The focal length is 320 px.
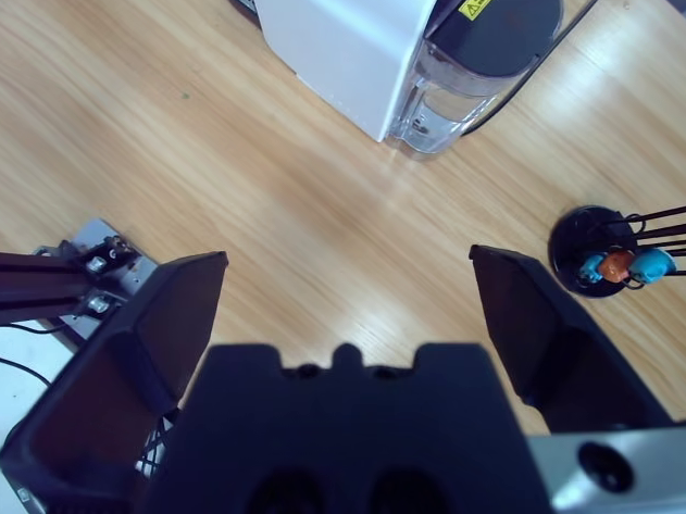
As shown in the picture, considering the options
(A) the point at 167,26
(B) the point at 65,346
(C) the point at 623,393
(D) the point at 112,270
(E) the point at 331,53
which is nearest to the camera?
(C) the point at 623,393

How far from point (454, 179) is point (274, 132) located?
22.0 centimetres

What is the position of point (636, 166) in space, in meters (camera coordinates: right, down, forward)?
(0.367, -0.113, 0.392)

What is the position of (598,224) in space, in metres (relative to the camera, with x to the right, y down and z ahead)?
(0.301, -0.038, 0.372)

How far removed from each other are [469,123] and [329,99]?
15.9cm

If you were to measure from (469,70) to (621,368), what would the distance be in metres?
0.221

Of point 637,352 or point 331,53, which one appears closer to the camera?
point 331,53

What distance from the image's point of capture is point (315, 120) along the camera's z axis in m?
0.387

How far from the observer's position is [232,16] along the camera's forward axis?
39.2 cm

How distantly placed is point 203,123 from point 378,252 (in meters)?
0.251

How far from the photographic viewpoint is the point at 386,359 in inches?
14.49

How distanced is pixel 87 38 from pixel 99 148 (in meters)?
0.137

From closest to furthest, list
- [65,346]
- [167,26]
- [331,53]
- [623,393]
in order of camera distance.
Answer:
1. [623,393]
2. [331,53]
3. [65,346]
4. [167,26]

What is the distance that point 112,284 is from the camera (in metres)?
0.342

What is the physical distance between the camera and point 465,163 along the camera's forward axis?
1.273 feet

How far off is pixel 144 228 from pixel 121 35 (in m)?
0.233

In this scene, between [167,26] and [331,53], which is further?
[167,26]

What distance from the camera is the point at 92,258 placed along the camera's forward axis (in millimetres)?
332

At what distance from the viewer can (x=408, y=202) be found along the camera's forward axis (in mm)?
383

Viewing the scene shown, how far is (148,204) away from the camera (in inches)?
14.71

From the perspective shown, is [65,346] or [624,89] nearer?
[65,346]

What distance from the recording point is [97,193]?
0.373 m

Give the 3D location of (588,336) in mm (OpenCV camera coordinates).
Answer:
(53, 17, 67)
